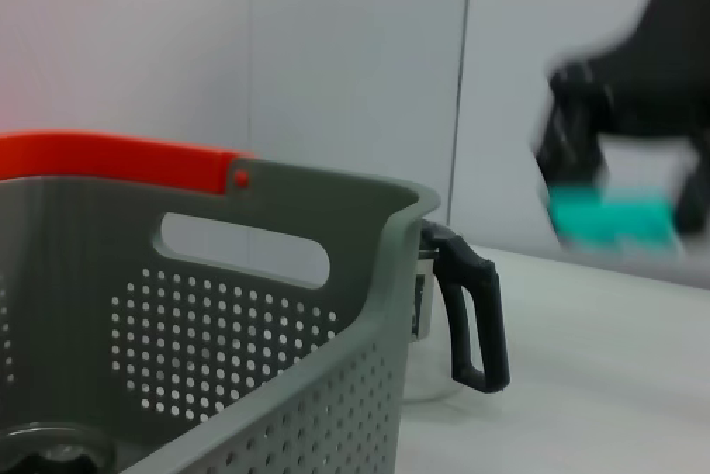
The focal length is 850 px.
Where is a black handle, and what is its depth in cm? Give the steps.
Pixel: (459, 270)
Opposite edges: (455, 235), (489, 391)
Apparent size = sqrt((489 - 455)^2 + (391 - 235)^2) = 160 px
Actual size ≈ 10.9 cm
Distance from the camera = focal length * actual size / apparent size = 850 * 10.9 / 160 = 57.9 cm
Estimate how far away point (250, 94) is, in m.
0.658
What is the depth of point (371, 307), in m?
0.326
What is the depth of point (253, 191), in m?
0.444
